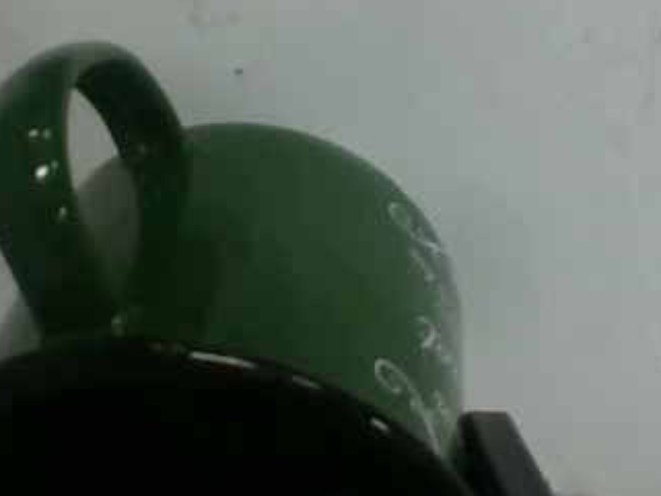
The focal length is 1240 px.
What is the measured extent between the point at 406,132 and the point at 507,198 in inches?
0.99

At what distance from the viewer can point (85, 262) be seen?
0.130m

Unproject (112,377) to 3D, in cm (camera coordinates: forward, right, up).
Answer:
(12.7, -2.2, -1.3)

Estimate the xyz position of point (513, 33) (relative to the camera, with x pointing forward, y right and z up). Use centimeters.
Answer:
(26.1, 3.8, 4.4)

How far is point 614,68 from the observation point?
258mm

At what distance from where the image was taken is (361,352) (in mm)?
145

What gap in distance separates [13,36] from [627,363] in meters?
0.151

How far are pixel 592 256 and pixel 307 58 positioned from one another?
0.238ft

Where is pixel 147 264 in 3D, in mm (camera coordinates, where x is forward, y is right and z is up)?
(145, -22, -2)

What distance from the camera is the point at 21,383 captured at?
0.127 metres

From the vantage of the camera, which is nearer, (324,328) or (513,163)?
(324,328)

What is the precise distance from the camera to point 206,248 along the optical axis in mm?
151

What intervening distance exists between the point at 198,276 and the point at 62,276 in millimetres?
19

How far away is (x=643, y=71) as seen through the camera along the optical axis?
0.845ft

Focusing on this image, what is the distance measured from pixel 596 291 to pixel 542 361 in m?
0.018

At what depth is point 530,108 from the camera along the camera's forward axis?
26.1 centimetres

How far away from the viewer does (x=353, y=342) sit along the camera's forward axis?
0.475ft

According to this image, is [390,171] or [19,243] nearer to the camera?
[19,243]

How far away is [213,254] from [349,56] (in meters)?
0.125

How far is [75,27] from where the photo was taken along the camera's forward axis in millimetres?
274
